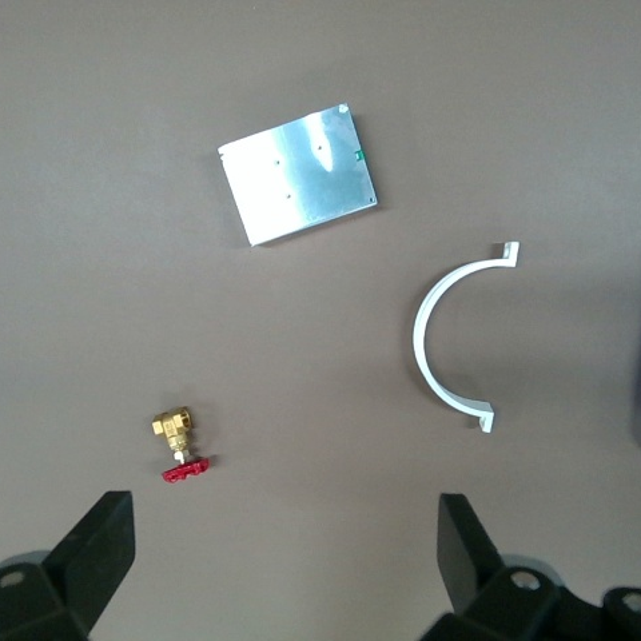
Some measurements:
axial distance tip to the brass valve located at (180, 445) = 15.5 inches
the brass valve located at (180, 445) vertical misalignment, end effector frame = 4.0 inches down
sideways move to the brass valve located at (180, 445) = 5.5 inches to the left
